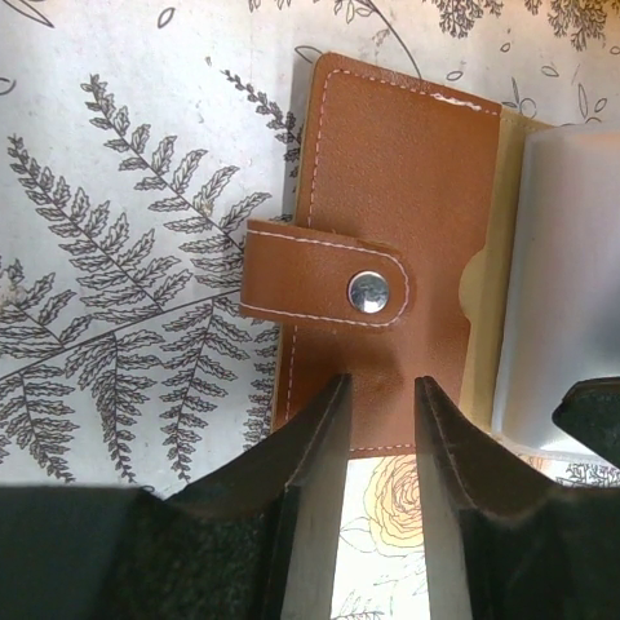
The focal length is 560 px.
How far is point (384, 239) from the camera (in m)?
0.15
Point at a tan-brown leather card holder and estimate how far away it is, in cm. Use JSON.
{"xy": [413, 145], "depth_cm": 14.5}
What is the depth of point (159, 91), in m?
0.12
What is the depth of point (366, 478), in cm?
16.4
